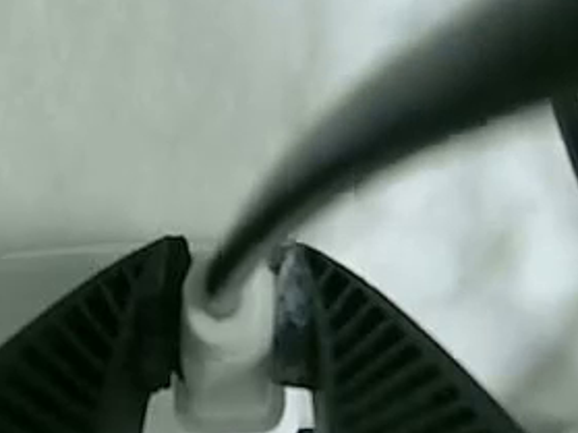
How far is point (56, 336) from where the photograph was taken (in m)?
0.11

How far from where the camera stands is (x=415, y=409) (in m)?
0.10

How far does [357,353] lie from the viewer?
109 mm

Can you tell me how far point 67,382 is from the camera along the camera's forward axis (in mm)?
103

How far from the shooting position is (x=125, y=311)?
0.385 ft

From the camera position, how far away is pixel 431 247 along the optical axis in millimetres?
164

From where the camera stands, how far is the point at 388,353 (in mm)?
109

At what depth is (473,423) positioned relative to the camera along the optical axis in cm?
9.9

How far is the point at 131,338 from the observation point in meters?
0.11
